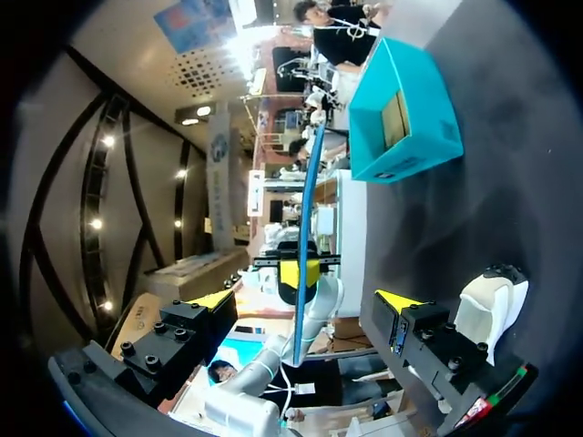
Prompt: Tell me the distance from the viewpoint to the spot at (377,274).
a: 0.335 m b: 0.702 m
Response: b

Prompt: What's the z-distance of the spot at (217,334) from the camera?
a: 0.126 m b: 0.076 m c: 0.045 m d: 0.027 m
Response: b

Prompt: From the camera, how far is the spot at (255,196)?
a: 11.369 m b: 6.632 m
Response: b

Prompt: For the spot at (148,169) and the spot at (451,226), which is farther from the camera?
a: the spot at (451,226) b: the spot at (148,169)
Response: b

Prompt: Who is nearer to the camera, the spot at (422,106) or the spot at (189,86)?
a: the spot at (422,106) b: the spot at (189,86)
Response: a

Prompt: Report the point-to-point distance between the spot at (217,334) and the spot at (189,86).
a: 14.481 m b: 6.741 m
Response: b

